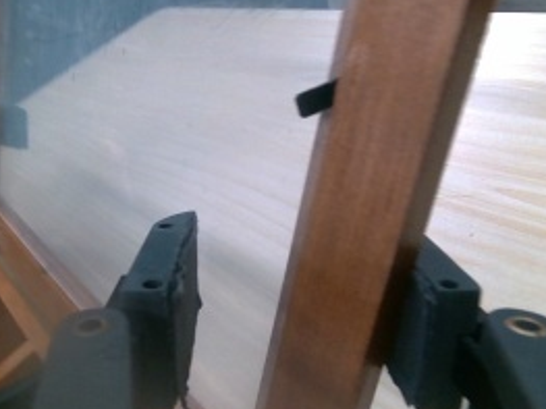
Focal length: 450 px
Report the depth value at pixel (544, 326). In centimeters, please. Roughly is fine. 7 centimeters
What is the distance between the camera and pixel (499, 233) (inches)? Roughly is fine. 8 inches
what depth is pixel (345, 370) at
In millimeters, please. 78 millimeters
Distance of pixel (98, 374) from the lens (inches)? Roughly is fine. 2 inches
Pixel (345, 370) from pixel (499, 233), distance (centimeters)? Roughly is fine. 16 centimeters
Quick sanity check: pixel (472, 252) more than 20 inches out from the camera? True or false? false
